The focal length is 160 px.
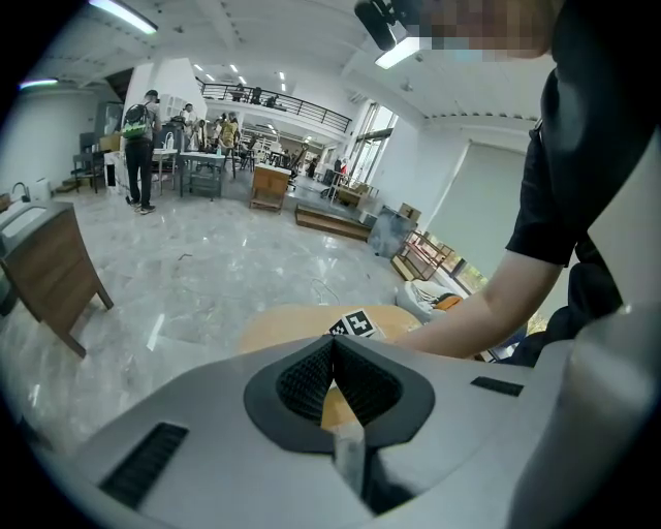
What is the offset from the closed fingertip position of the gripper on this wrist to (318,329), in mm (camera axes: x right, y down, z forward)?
(-64, 249, 546)

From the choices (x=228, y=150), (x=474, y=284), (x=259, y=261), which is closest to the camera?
(x=259, y=261)

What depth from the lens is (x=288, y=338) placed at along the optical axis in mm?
573

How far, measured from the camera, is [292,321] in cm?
64.0

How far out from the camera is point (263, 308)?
1141mm

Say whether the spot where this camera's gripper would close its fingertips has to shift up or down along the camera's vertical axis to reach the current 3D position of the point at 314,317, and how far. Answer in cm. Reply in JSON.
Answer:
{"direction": "down", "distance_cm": 21.1}

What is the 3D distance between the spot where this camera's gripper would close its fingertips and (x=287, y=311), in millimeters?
624

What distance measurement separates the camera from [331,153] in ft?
21.470

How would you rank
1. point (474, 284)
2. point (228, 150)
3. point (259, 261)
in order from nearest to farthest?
point (259, 261) → point (474, 284) → point (228, 150)

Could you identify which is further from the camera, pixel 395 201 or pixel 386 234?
pixel 395 201

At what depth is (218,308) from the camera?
98.0 cm

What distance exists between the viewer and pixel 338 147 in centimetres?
662.1

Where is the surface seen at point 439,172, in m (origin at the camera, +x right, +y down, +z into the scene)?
(2.009, -1.654, 2.324)

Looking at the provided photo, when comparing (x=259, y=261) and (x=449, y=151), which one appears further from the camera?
(x=449, y=151)

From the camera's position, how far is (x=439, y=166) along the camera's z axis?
2320 mm

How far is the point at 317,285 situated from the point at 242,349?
1144mm

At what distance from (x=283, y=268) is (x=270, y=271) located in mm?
159

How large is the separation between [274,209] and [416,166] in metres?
3.127

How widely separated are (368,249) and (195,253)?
262.7cm

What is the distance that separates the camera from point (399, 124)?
330.6 centimetres

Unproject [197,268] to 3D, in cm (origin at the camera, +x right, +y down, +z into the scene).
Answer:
(-122.1, 6.7, 116.9)

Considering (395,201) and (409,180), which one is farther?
(395,201)

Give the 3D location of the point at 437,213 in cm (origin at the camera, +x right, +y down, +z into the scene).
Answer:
(195.8, -87.8, 249.2)

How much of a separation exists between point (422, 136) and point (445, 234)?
230.1 centimetres

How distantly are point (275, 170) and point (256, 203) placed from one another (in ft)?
2.354

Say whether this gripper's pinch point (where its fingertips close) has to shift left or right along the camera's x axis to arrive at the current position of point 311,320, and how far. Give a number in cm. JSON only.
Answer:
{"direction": "left", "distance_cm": 9.9}

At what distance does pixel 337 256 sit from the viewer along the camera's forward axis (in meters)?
2.248
